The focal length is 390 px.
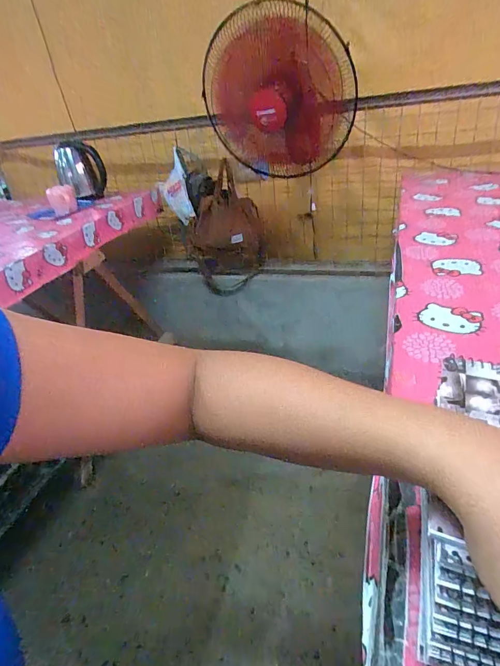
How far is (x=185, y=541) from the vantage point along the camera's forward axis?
4.179 feet

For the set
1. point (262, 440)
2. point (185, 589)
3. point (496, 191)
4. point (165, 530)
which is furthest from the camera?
point (165, 530)

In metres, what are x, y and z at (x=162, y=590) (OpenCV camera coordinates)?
(-0.257, 0.759, 1.155)

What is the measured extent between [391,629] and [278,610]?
39.89 inches

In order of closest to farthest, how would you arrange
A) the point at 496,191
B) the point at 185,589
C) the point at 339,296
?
1. the point at 496,191
2. the point at 185,589
3. the point at 339,296

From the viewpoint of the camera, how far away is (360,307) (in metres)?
1.672

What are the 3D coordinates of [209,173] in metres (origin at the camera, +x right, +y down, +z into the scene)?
(-0.158, -0.628, 1.548)

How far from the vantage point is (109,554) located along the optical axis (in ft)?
4.014

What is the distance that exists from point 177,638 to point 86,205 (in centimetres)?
147.3

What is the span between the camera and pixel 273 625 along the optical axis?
3.473ft

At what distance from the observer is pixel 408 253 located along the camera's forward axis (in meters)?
0.752

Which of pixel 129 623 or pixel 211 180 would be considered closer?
pixel 129 623

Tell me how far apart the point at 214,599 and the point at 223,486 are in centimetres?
36.0

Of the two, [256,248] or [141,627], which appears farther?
[256,248]

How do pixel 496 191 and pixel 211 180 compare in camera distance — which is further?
pixel 211 180

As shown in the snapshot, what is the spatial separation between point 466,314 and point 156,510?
1195mm

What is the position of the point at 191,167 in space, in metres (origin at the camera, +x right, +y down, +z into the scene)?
(-0.234, -0.665, 1.580)

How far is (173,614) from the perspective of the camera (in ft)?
3.622

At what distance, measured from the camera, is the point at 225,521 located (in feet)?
4.342

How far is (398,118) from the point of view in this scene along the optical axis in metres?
1.266

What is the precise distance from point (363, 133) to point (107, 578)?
1626mm

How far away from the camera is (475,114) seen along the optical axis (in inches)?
47.89

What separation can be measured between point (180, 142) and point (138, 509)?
1.342 metres
